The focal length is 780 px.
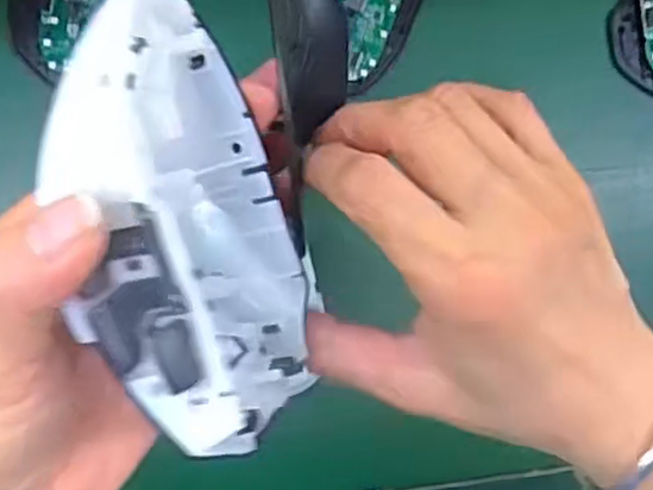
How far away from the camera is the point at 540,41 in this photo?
1.650 feet

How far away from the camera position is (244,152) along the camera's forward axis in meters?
0.224

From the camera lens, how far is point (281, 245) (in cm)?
23.3

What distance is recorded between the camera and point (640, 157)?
0.508 metres

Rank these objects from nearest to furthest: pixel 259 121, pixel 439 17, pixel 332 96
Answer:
pixel 259 121, pixel 332 96, pixel 439 17

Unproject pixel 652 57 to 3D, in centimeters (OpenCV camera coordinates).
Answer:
(21.0, -12.1, 49.6)

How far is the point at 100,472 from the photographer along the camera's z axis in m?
0.234

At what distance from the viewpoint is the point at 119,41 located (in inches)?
7.08

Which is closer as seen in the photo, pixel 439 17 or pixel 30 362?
pixel 30 362

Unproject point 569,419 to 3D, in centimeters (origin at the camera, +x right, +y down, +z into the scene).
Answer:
(7.2, 5.2, 23.2)

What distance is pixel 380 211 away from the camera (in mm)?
217

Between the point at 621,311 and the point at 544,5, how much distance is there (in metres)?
0.315

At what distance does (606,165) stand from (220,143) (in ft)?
1.182

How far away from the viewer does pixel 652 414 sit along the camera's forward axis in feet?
0.793

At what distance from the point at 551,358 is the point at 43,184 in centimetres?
14.4

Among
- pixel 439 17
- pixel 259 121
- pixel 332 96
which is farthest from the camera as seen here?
pixel 439 17

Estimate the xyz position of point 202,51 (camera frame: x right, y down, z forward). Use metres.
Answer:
(-0.033, -0.052, 0.209)

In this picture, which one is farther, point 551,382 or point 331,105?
point 331,105

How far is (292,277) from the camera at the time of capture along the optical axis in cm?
23.4

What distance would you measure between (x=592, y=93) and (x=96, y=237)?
1.360 feet

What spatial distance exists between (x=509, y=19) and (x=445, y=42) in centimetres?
4.5

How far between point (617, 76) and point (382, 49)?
0.157 meters

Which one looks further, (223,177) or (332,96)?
(332,96)
